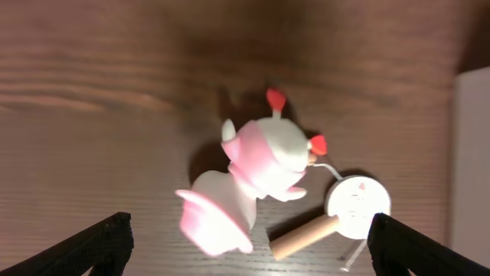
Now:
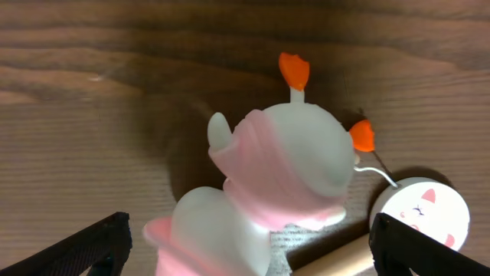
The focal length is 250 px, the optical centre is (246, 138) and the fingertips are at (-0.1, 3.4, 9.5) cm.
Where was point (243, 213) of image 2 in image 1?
[239, 183]
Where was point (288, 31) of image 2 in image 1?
[273, 76]
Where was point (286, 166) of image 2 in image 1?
[267, 152]
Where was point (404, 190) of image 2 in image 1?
[346, 181]
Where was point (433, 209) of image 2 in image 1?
[365, 196]
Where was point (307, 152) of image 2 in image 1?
[280, 145]
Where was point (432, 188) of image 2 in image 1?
[365, 182]
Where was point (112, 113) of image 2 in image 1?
[155, 120]
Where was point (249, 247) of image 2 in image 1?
[244, 205]
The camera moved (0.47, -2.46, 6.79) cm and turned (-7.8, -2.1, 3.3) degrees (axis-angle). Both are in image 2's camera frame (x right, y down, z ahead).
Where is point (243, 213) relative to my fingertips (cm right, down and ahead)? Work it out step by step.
In image 1: (239, 183)
Lens distortion: small
Corrected for the turn = (239, 183) rotated by (7.8, 2.1, -3.3) degrees = (250, 149)
Parallax in y = 149 - 213 = -64 px
Pixels from centre = 149 - 138 = 11 px
Depth = (focal length * move down - pixels from centre * move ahead) / parallax = (250 * (-2.46) - 11 * 6.79) / (-64) = (-615 - 74.69) / (-64) = -689.69 / (-64) = 10.8 cm
Right of the camera = (x - centre x) * depth / focal length = (243 - 246) * 10.8 / 250 = -0.1 cm
Down from the camera = (y - centre y) * depth / focal length = (213 - 138) * 10.8 / 250 = 3.2 cm
From the fingertips = (right, down, depth) - fingertips = (-0.1, 3.2, 10.8) - (-0.1, 3.4, 9.5) = (0.0, -0.2, 1.3) cm
Between the fingers? maybe
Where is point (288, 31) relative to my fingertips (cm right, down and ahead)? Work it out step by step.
In image 1: (273, 76)
Lens distortion: small
Corrected for the turn = (273, 76) rotated by (7.8, 2.1, -3.3) degrees = (279, 36)
Parallax in x = 279 - 288 = -9 px, too small to triangulate
Depth by eye ~ 12.3 cm
Right of the camera = (x - centre x) * depth / focal length = (288 - 246) * 12.3 / 250 = 2.1 cm
Down from the camera = (y - centre y) * depth / focal length = (31 - 138) * 12.3 / 250 = -5.3 cm
From the fingertips = (right, down, depth) - fingertips = (2.1, -5.3, 12.3) - (-0.1, 3.4, 9.5) = (2.2, -8.7, 2.8) cm
Between the fingers? no
